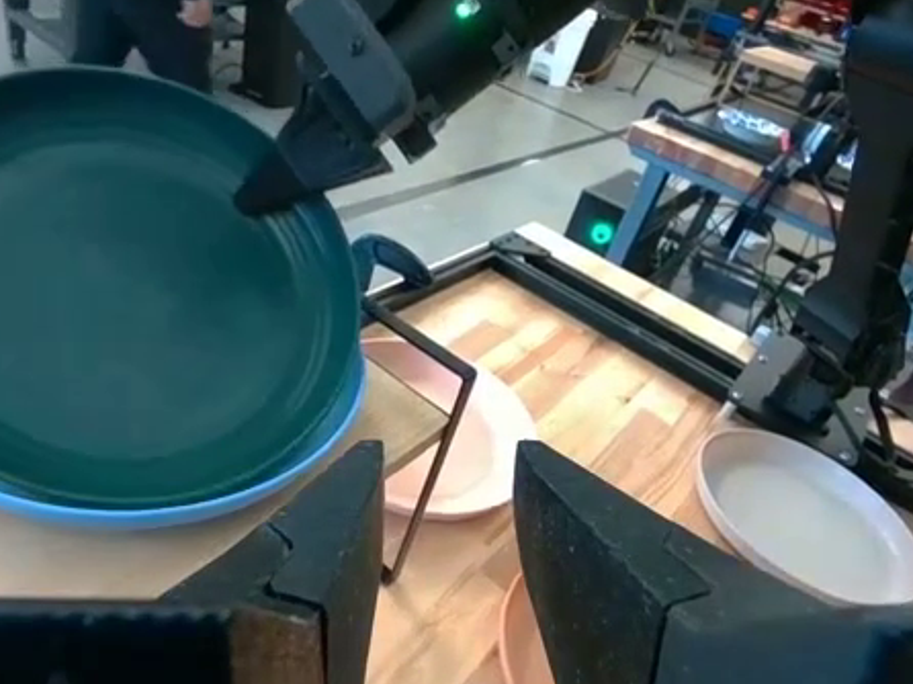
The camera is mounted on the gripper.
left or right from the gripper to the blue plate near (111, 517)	Left.
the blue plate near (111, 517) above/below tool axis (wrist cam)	Down: 7.1 cm.
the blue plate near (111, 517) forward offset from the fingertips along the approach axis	9.3 cm.
